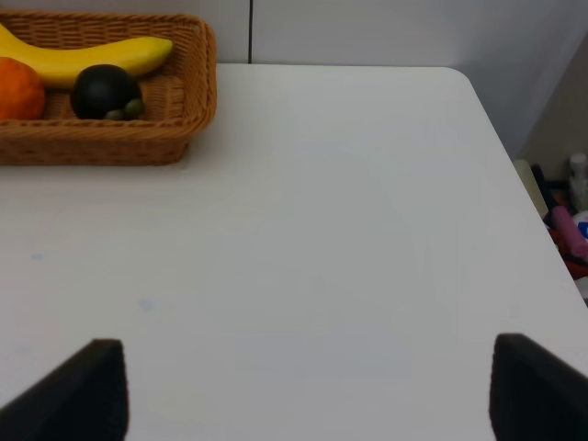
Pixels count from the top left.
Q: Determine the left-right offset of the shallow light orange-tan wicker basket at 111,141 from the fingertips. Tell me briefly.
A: 160 millimeters left or so.
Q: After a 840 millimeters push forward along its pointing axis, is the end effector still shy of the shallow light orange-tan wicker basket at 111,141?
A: No
